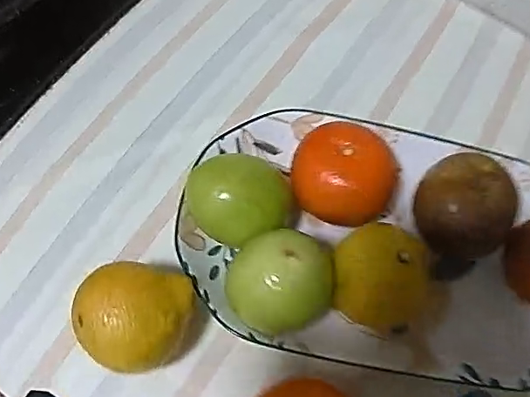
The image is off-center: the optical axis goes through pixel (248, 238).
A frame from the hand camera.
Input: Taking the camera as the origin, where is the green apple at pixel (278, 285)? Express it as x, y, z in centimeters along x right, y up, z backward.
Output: [1.1, -1.9, -26.1]
